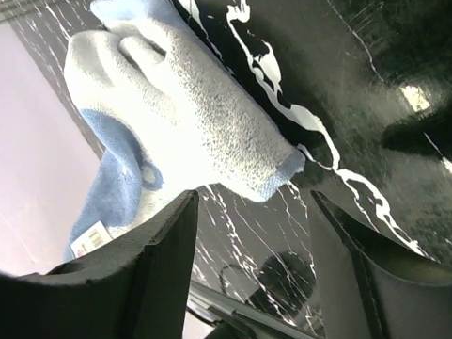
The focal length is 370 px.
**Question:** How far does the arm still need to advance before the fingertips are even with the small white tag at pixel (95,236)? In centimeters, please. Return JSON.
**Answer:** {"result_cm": 9.9}

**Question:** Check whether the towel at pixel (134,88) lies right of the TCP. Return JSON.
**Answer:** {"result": false}

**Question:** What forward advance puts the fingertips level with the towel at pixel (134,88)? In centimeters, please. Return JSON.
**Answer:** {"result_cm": 10.7}

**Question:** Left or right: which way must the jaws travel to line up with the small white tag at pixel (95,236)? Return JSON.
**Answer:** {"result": "left"}

